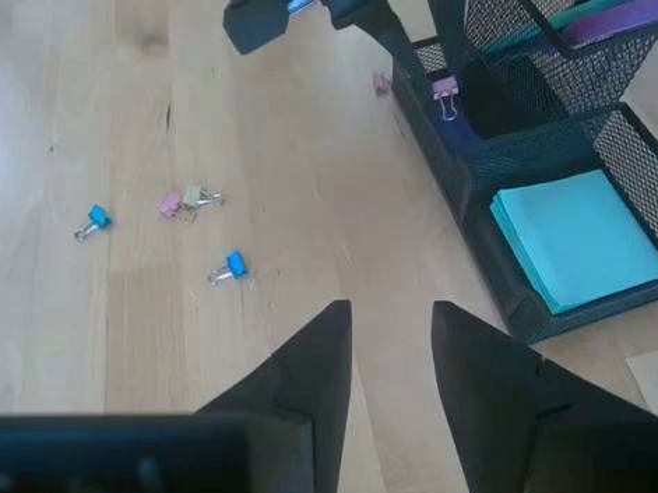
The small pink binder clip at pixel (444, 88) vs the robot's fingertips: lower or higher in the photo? higher
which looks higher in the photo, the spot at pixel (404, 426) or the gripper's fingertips the gripper's fingertips
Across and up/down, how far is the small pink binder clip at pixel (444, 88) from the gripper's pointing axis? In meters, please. 0.047 meters to the right, 0.051 meters up
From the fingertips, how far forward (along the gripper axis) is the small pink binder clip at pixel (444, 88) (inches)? 8.7 inches
